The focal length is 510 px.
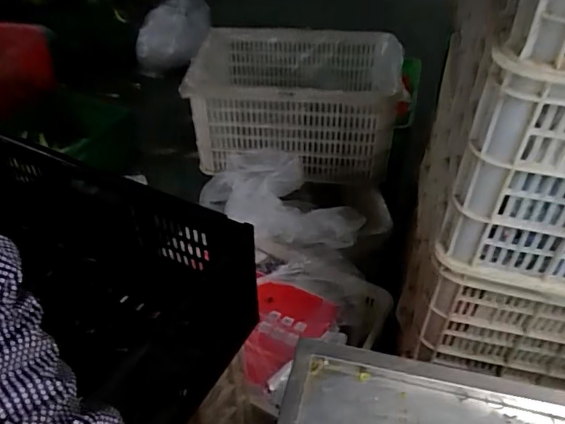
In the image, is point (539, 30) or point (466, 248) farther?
point (466, 248)

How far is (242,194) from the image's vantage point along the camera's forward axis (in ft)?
5.046

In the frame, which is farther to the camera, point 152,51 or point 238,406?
point 152,51

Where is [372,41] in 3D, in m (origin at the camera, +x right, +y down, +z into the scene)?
(0.318, -0.600, 1.792)

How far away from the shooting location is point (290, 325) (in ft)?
3.982

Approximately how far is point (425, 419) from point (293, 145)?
118.9 centimetres

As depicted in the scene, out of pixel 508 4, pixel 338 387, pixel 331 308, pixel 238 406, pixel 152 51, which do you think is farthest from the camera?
pixel 152 51

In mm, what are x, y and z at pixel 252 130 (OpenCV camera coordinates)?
(-94, -252, 1570)

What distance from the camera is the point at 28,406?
296mm

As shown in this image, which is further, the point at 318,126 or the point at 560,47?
the point at 318,126

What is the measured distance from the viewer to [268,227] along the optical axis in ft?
4.639

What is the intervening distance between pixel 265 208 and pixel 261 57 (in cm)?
66.1

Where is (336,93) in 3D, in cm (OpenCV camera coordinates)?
(15.6, -34.3, 147.6)

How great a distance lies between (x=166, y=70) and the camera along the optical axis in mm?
2817

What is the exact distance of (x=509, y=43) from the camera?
59.5cm

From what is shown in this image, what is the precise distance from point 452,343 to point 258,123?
893 mm

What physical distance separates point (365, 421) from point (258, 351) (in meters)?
0.696

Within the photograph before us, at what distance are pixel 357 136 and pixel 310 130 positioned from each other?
0.145 meters

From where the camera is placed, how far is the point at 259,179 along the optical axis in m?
1.534

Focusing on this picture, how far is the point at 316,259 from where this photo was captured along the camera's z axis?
1.388 meters

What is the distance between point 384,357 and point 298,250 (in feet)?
2.890

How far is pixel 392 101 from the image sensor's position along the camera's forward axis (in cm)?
146.1

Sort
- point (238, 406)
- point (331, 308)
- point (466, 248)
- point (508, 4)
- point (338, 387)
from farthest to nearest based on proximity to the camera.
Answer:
point (331, 308) > point (238, 406) > point (466, 248) > point (508, 4) > point (338, 387)
